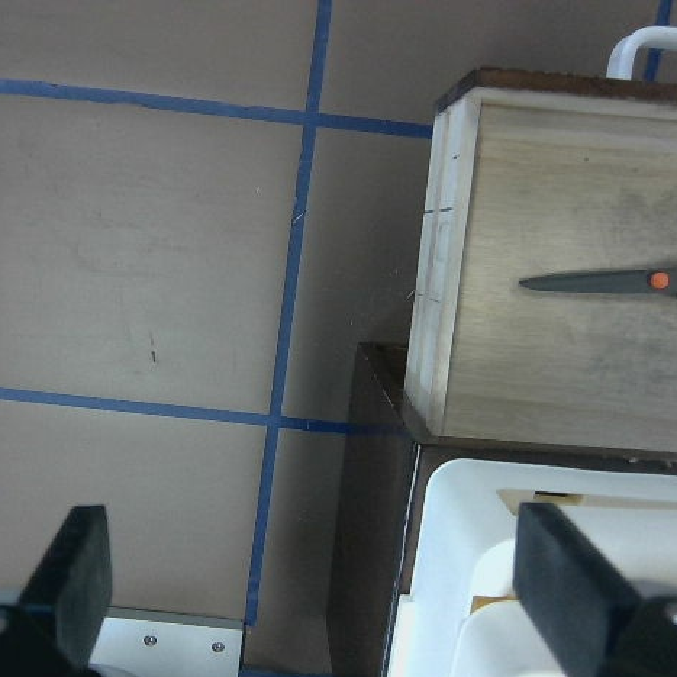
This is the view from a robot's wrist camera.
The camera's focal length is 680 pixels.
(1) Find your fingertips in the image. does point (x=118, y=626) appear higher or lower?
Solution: lower
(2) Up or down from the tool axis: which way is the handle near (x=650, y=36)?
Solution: up
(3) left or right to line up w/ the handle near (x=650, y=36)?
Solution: right
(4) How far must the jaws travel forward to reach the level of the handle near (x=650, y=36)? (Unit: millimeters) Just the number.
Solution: 227
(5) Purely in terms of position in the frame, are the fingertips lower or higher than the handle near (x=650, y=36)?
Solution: lower
